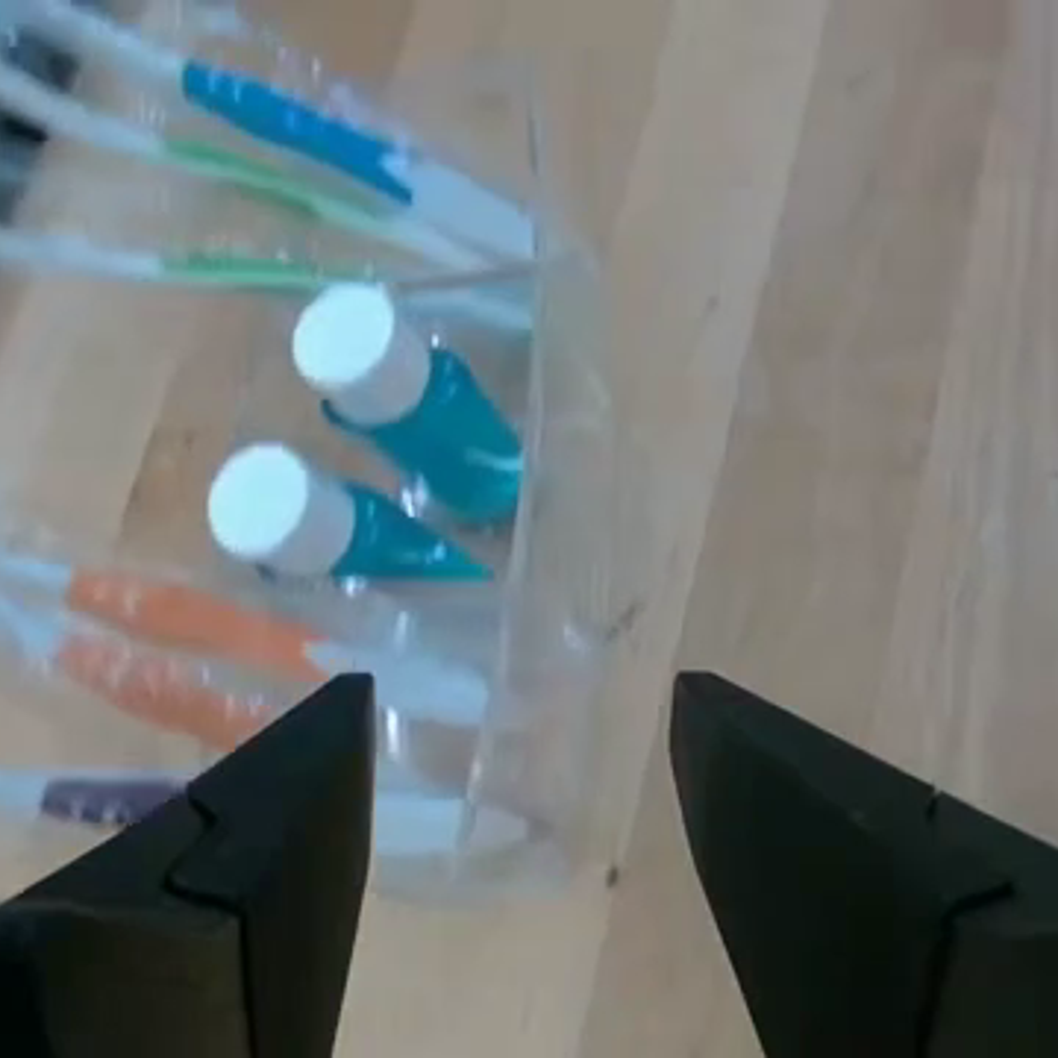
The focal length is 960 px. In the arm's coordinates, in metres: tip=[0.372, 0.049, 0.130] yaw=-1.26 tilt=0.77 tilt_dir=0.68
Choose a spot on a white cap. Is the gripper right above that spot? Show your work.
White cap: at (360, 354)
Spot straight below the gripper: (662, 804)
Error right in the picture ≈ -0.040 m
Error up in the picture ≈ 0.078 m
Picture right, in the arm's axes = (cos(yaw), sin(yaw)) = (cos(-1.26), sin(-1.26)) = (0.306, -0.952)
Picture up, in the arm's axes = (-sin(yaw), cos(yaw)) = (0.952, 0.306)
Move = error right × picture right + error up × picture up = -0.040 × (0.306, -0.952) + 0.078 × (0.952, 0.306) = (0.062, 0.062) m
Goal = tip + move = (0.372, 0.049) + (0.062, 0.062) = (0.434, 0.111) m
Length of the move = √(0.062² + 0.062²) = 0.088 m
Lined up (within 0.02 m)? 0.088 ≥ 0.02, so no
